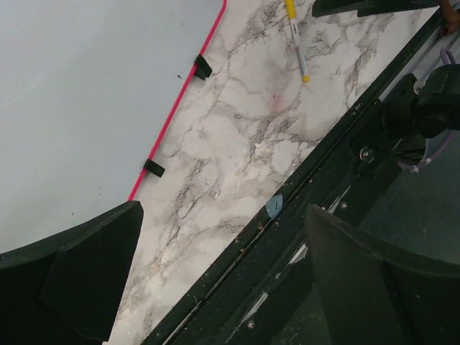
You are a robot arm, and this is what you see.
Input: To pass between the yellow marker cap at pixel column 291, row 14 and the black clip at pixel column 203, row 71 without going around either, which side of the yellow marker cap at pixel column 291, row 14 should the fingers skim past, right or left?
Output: left
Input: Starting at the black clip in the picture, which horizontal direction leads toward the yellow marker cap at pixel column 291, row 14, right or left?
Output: right
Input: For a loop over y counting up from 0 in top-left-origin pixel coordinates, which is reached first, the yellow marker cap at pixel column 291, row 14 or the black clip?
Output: the yellow marker cap
